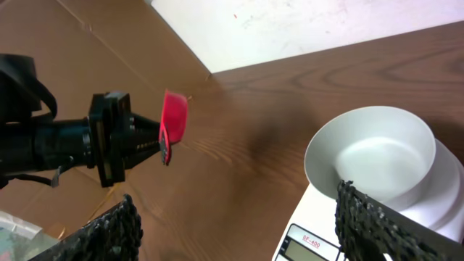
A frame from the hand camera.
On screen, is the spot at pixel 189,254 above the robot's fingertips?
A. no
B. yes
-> A
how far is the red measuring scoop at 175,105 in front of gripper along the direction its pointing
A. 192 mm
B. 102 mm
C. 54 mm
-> A
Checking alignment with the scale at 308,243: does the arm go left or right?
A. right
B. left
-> A
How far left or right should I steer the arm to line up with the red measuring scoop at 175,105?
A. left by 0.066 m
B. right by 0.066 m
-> A
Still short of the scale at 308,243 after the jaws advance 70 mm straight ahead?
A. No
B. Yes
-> B
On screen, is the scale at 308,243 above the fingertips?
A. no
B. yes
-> A
